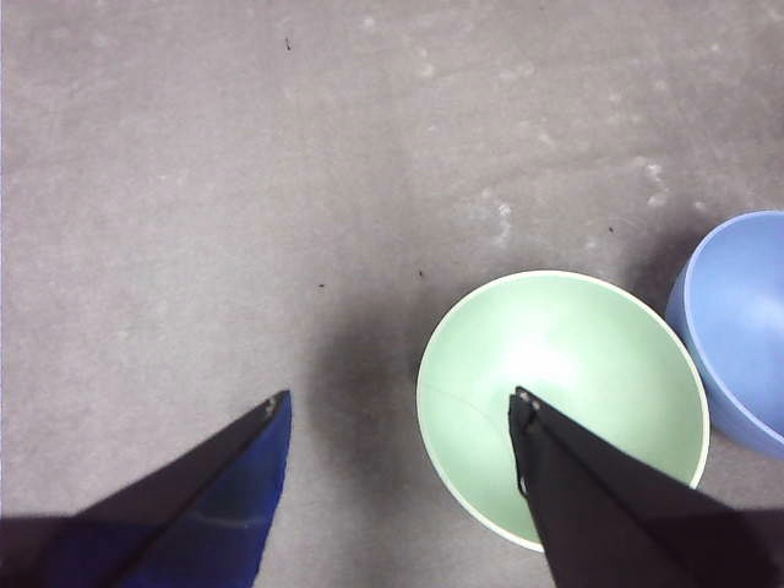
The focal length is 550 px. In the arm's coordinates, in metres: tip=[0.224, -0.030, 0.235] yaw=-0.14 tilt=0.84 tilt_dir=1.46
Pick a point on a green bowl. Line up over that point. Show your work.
Green bowl: at (559, 379)
Spot straight below the gripper: (419, 518)
Error right in the picture ≈ 0.094 m
Error up in the picture ≈ 0.083 m
Picture right, in the arm's axes = (cos(yaw), sin(yaw)) = (cos(-0.14), sin(-0.14)) = (0.990, -0.140)
Picture up, in the arm's axes = (-sin(yaw), cos(yaw)) = (0.140, 0.990)
Move = error right × picture right + error up × picture up = 0.094 × (0.990, -0.140) + 0.083 × (0.140, 0.990) = (0.105, 0.069) m
Goal = tip + move = (0.224, -0.030) + (0.105, 0.069) = (0.329, 0.039) m
Length of the move = √(0.105² + 0.069²) = 0.126 m
Lined up already (within 0.02 m)? 0.126 ≥ 0.02, so no
